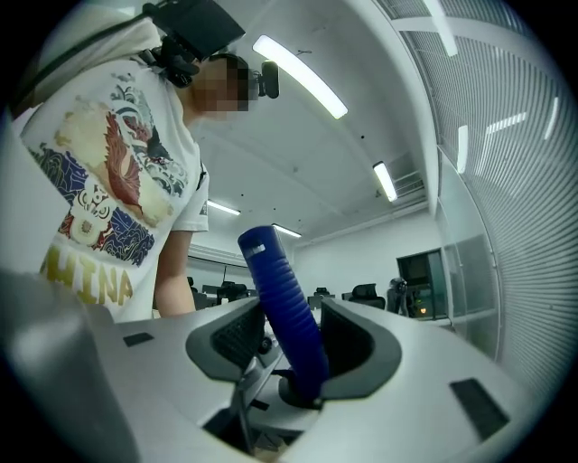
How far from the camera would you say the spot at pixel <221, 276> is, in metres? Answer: 4.16 metres
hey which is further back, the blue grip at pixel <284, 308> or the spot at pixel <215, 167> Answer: The spot at pixel <215, 167>
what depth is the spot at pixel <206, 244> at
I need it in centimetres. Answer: 401 centimetres
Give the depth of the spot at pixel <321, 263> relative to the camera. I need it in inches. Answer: 191 inches
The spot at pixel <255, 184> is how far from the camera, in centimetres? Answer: 333 centimetres
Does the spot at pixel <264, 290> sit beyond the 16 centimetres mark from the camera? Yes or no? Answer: No
